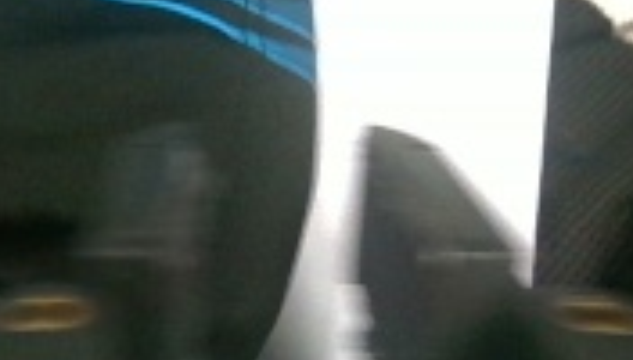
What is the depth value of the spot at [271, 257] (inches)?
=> 4.5
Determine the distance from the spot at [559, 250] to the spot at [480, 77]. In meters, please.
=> 0.045
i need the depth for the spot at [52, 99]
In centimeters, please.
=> 12.5
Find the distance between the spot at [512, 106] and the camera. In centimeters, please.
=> 15.2
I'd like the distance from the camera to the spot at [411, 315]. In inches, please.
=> 3.2
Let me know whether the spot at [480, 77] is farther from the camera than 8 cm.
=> Yep.
